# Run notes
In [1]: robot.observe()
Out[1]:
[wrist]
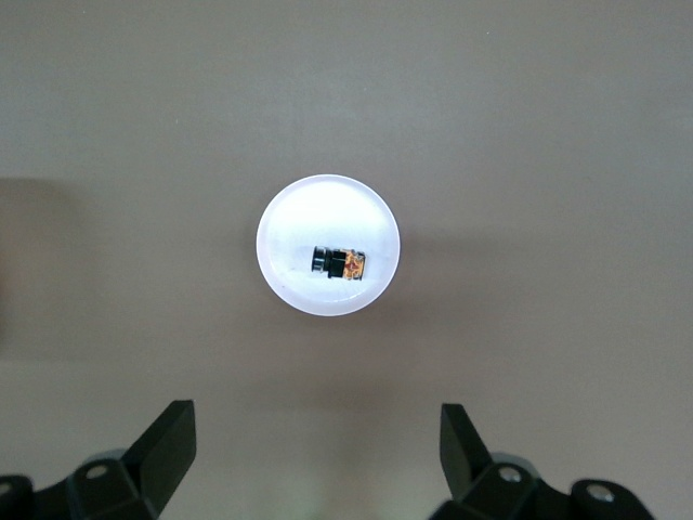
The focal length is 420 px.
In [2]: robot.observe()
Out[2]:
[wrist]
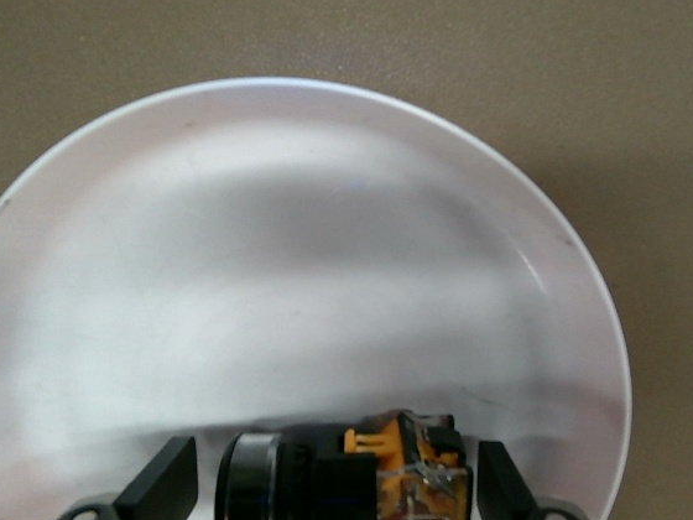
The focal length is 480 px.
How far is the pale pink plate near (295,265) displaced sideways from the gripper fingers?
Left: 11 millimetres.
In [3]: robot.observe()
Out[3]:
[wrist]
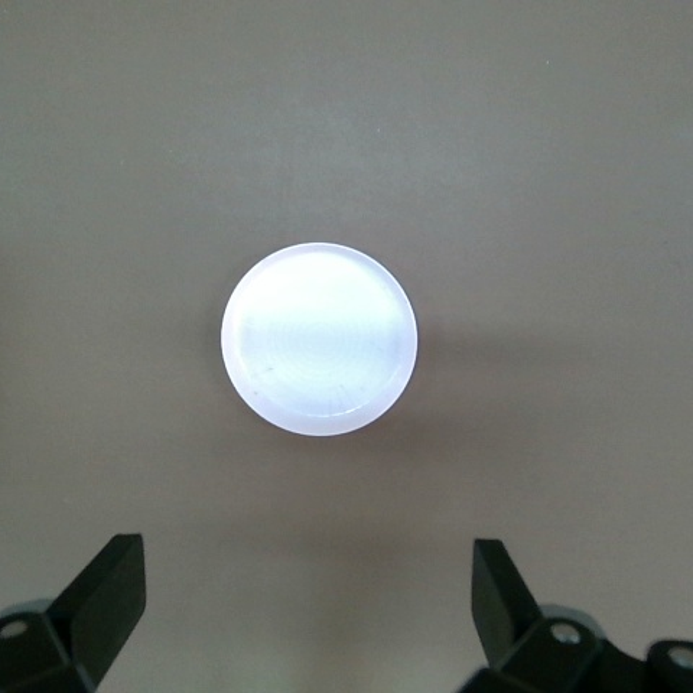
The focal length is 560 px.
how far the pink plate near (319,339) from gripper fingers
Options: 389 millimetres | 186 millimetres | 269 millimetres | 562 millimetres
389 millimetres
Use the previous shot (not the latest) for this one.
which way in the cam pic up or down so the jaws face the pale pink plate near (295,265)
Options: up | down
up
